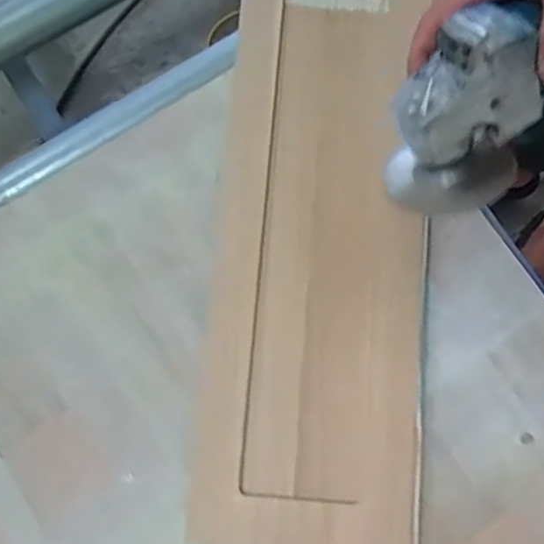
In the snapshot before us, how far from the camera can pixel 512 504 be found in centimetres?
54.5

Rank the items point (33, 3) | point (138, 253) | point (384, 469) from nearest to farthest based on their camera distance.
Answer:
1. point (384, 469)
2. point (138, 253)
3. point (33, 3)

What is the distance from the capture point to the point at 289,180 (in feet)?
1.912

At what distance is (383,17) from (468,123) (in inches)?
10.18

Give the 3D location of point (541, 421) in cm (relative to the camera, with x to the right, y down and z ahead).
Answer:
(23.0, 12.8, 55.9)

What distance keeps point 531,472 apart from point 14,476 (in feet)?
1.422

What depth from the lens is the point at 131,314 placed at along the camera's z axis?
58.7 cm

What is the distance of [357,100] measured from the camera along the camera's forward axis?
59.6 centimetres

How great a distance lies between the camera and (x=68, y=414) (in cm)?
57.2

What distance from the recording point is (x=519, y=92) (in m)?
0.407

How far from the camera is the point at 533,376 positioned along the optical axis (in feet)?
1.859

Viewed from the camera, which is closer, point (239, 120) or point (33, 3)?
point (239, 120)

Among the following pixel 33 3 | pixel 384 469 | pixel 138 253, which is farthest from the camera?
pixel 33 3

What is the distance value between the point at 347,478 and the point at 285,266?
0.184 m

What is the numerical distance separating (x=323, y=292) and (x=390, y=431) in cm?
13.0

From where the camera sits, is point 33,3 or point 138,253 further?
point 33,3

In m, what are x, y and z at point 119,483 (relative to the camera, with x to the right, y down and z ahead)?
(-0.128, 0.178, 0.561)

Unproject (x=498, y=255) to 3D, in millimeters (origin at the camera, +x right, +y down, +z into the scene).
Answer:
(199, -15, 576)

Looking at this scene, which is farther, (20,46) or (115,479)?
(20,46)

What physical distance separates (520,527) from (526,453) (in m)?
0.060

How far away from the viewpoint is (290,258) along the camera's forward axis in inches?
22.58

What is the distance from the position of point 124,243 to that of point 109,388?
0.129 meters

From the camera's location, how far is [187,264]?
0.592m
